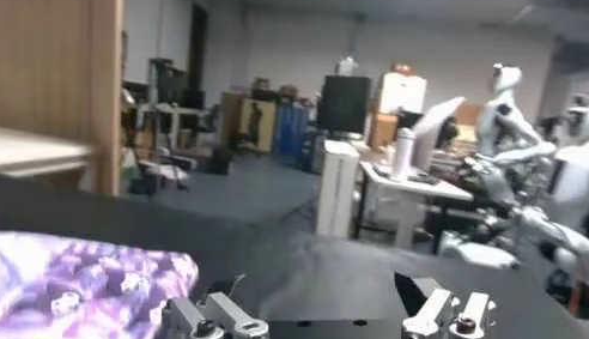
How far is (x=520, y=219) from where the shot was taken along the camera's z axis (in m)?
1.468

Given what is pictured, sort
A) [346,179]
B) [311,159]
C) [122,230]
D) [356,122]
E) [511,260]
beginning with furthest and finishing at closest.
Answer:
1. [311,159]
2. [511,260]
3. [356,122]
4. [346,179]
5. [122,230]

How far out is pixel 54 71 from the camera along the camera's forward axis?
161.9 cm

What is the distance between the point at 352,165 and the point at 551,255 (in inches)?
45.46

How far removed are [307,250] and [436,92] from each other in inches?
286.54

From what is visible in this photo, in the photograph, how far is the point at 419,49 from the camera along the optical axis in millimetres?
7165

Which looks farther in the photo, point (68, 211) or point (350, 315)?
point (68, 211)

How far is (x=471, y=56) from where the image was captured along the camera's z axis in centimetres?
712.1

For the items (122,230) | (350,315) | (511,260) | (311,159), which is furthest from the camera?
(311,159)

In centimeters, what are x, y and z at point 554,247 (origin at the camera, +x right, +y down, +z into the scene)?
(120.3, 35.9, 176.0)

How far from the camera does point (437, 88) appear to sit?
7.236 metres

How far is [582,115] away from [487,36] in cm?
620.9

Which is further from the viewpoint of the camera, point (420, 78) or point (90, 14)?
point (420, 78)

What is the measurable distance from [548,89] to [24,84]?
7.799 m

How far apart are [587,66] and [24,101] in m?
8.321

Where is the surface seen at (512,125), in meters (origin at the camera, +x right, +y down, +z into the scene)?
(1.420, -0.286, 2.529)

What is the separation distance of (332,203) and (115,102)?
782 mm

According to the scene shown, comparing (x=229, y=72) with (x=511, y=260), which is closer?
(x=511, y=260)

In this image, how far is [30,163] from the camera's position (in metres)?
1.075

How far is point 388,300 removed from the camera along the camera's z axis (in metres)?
0.489

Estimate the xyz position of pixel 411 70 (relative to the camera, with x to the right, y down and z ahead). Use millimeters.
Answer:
(2141, -1808, 7245)

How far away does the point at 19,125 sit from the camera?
1647mm

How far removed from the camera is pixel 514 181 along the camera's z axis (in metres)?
2.787
